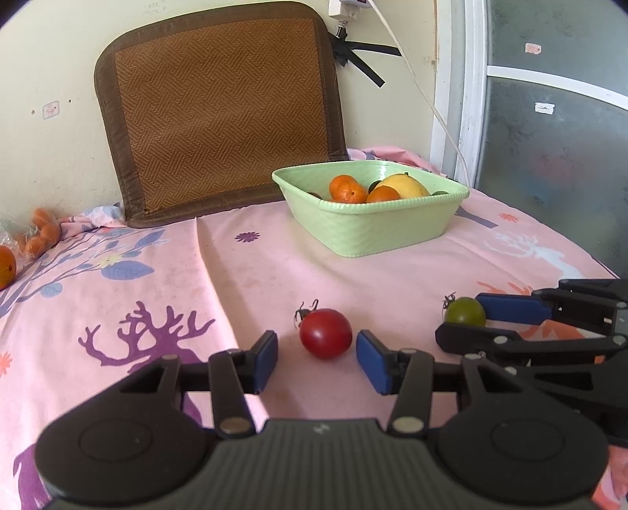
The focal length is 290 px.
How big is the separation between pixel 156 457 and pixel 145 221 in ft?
1.28

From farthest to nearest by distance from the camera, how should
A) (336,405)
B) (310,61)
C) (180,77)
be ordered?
(310,61) → (180,77) → (336,405)

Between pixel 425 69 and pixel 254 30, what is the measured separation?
1.242 ft

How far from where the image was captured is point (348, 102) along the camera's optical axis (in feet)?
1.57

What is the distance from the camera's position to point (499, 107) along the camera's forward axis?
1.403 ft

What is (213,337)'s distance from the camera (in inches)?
6.78

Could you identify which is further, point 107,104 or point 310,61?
point 310,61

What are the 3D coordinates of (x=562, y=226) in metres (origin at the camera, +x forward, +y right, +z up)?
(0.391, 0.435, 0.078)

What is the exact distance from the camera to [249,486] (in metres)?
0.04

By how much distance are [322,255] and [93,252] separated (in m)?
0.28

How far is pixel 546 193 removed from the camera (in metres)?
0.40

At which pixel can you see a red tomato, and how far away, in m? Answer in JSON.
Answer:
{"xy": [325, 333], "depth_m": 0.149}

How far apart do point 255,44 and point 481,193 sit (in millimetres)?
445

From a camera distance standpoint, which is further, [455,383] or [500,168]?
[500,168]

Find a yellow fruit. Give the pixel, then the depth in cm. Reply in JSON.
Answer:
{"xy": [404, 185], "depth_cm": 25.4}

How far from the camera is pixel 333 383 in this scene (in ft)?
0.48

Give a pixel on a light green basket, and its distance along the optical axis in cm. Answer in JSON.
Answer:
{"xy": [369, 225], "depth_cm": 22.8}

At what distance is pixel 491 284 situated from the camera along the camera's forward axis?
0.22 m

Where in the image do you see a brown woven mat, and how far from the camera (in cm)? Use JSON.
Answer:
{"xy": [223, 113], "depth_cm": 38.7}

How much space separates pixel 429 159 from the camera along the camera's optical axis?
0.62 metres

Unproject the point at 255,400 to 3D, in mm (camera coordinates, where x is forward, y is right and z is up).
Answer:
(135, -33, -66)
